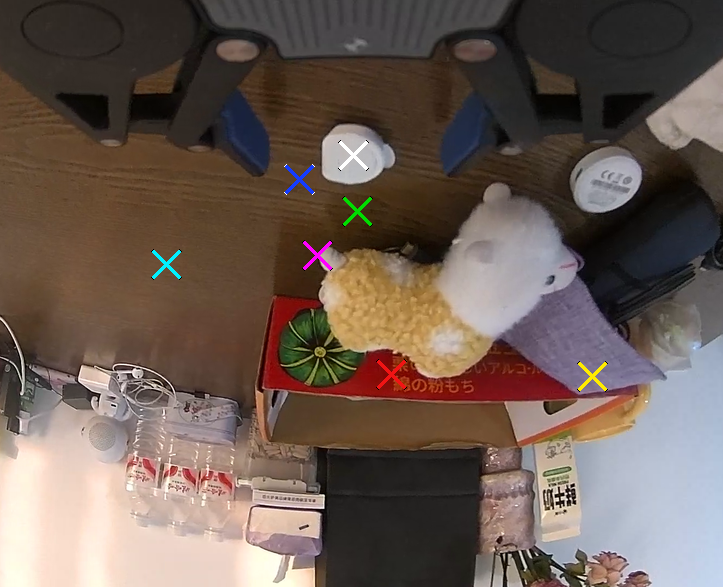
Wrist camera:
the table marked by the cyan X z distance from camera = 0.262 m
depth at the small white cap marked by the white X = 0.166 m
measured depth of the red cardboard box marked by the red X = 0.273 m
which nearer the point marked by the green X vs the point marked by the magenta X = The point marked by the green X
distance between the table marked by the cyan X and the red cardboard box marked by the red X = 0.175 m
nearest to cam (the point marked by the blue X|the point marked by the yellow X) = The point marked by the blue X
